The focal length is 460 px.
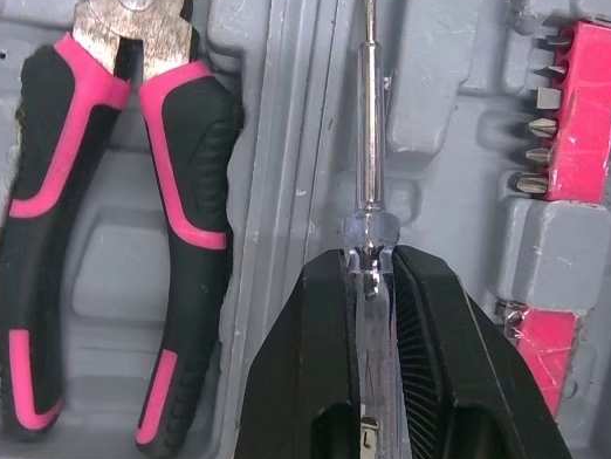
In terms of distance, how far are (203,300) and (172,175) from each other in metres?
0.028

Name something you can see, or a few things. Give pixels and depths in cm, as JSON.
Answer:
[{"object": "pink bit holder", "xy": [585, 110], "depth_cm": 10.7}, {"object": "thin screwdriver", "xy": [365, 100], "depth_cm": 10.3}, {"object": "pliers", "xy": [189, 157], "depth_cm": 10.0}]

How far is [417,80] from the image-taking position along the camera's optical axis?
4.18 inches

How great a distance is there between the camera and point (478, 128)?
114 mm

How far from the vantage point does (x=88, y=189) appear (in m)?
0.110

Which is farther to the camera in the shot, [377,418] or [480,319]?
[377,418]

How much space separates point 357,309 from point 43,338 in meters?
0.073

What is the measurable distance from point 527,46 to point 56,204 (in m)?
0.115

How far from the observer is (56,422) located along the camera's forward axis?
0.118 m

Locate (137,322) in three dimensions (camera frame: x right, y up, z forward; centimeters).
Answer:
(-4.2, -2.3, 11.7)

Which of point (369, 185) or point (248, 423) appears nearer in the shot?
point (248, 423)

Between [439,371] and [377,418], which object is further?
[377,418]

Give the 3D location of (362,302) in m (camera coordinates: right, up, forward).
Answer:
(0.012, -0.015, 0.097)

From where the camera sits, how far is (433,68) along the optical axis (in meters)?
0.106

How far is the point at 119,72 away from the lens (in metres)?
0.101

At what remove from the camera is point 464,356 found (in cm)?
6.3

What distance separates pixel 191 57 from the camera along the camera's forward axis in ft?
0.332

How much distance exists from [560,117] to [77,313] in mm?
128
